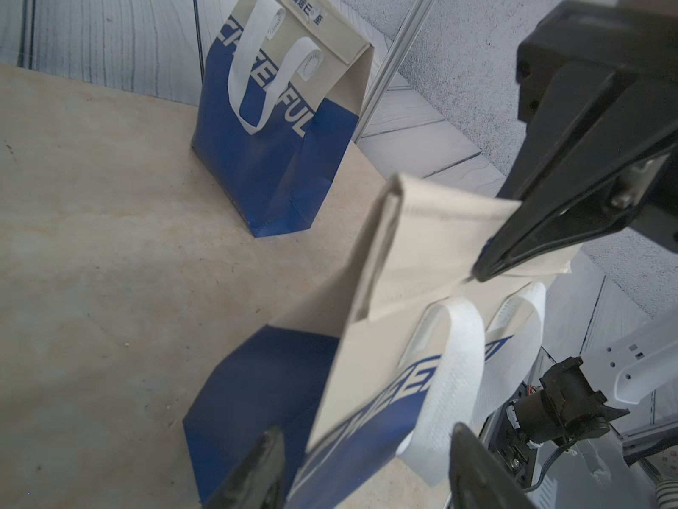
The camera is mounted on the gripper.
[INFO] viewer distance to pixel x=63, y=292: 9.9 inches
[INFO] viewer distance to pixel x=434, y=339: 4.3 inches
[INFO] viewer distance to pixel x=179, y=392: 9.6 inches
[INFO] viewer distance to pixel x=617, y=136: 3.7 inches
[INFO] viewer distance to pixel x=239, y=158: 14.7 inches
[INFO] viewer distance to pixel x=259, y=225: 15.6 inches
